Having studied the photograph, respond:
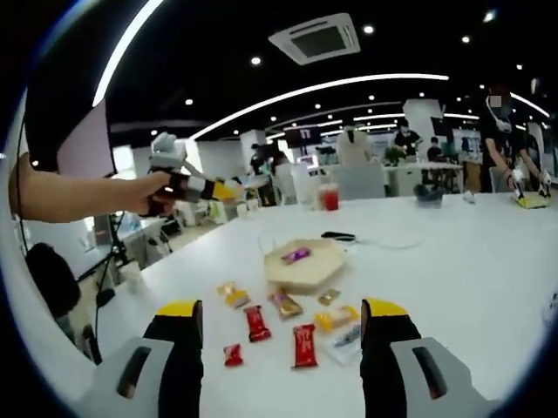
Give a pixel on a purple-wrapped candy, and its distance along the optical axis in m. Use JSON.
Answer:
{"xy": [296, 256], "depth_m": 0.478}

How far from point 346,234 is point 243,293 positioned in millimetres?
353

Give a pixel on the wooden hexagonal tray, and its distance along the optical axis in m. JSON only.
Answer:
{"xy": [306, 271], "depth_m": 0.423}

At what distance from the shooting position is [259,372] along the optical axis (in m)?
0.190

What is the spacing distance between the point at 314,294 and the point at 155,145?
1.395 ft

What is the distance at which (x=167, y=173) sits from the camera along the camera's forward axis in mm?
276

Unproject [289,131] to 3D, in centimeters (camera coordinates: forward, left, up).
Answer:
(279.2, -10.4, 137.5)

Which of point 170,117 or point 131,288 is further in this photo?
point 170,117

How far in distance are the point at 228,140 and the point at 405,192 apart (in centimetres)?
548.3

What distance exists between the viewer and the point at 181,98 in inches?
108.94

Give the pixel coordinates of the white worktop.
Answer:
[453, 261]

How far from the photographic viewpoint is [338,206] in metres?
0.935

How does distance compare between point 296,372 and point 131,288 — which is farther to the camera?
point 131,288

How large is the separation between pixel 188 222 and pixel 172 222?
2.299m

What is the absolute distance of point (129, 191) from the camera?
229 mm

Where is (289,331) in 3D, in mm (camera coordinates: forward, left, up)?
(264, -11, -191)

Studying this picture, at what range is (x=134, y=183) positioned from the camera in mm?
236

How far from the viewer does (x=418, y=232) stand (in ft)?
1.530

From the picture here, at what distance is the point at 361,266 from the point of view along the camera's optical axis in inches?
15.76

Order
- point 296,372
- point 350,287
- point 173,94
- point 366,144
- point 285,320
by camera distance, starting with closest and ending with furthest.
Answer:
point 296,372
point 285,320
point 350,287
point 366,144
point 173,94
